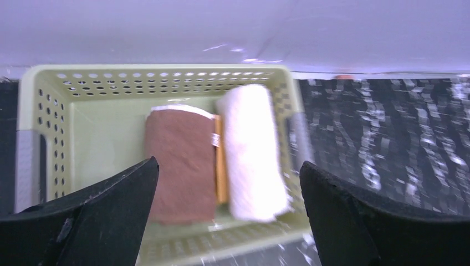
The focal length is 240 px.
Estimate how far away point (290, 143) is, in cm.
30.9
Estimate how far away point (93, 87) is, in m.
0.269
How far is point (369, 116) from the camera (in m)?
0.431
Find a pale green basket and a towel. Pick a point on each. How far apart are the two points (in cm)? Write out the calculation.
Pale green basket: pixel (87, 102), depth ≈ 29.9 cm
Towel: pixel (256, 185), depth ≈ 28.7 cm
Difference in the image plane ≈ 23.5 cm
Depth difference = 29.9 − 28.7 = 1.2 cm
Total distance = √(difference in the image plane² + depth difference²) = √(23.5² + 1.2²) = 23.5 cm
